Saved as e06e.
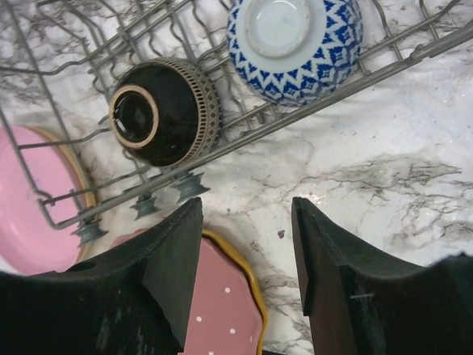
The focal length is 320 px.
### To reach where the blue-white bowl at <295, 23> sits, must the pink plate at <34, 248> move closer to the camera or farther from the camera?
Closer.

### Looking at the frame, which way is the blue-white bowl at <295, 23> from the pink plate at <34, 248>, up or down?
Up.

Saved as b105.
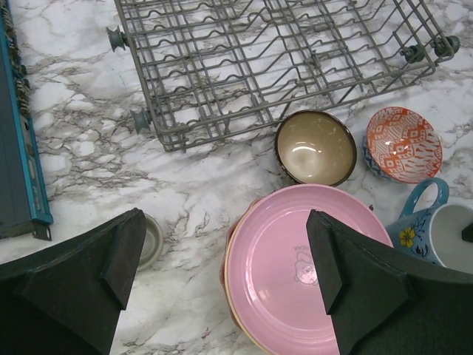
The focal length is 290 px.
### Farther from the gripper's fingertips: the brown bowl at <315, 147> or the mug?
The brown bowl.

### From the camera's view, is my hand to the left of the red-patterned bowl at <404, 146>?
Yes.

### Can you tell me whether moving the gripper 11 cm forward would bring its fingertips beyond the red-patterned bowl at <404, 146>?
No.

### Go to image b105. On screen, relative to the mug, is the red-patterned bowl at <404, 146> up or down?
Up.

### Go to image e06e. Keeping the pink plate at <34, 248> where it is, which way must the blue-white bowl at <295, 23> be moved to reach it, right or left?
Left.

